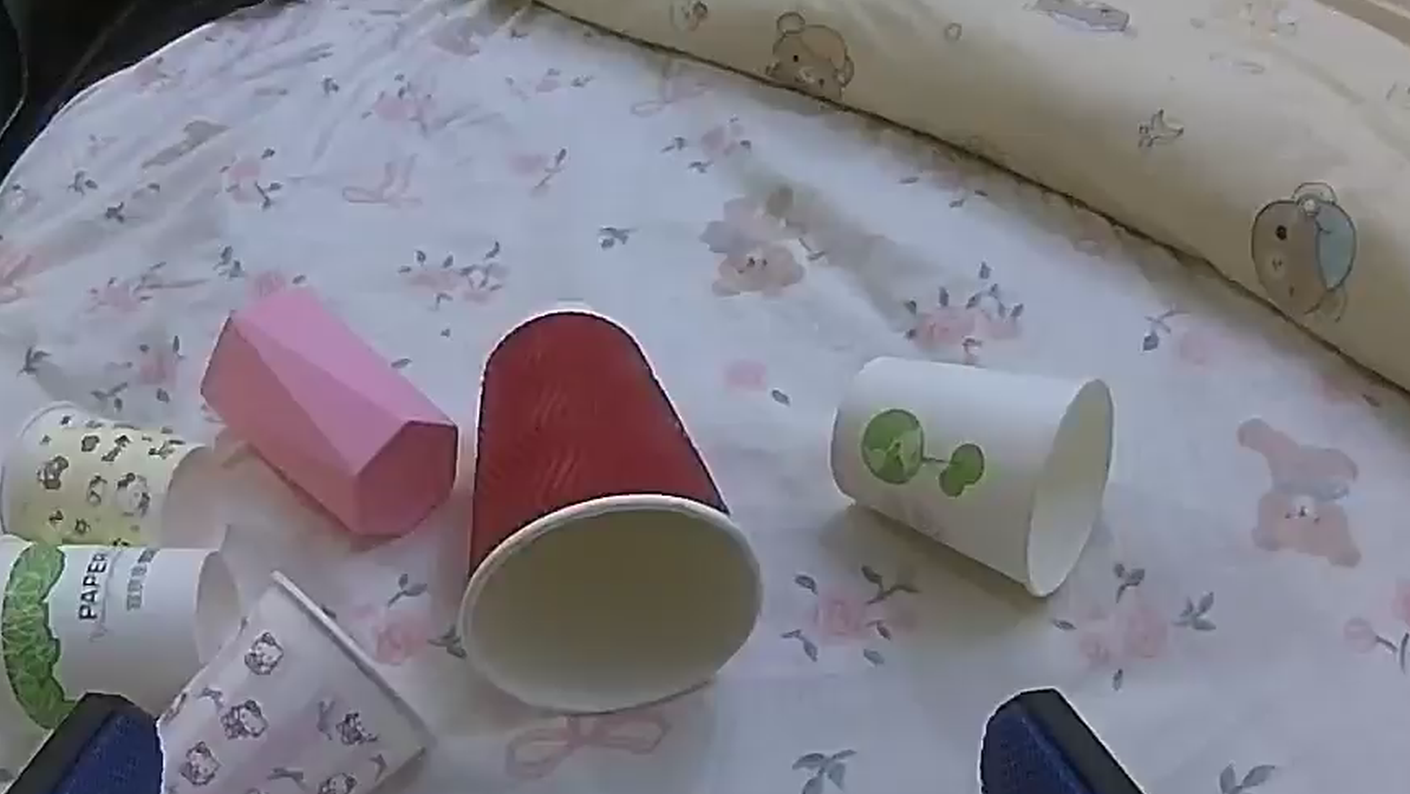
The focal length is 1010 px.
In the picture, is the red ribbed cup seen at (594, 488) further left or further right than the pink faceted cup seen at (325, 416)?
right
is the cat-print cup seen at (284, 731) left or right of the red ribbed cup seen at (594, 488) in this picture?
left
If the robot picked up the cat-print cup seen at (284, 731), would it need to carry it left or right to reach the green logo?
right
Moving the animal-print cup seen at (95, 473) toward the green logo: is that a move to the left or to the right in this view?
right
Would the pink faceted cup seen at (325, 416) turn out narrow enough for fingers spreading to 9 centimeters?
yes
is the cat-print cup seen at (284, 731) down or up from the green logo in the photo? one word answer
down
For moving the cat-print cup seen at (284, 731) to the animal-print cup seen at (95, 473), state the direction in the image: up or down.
up
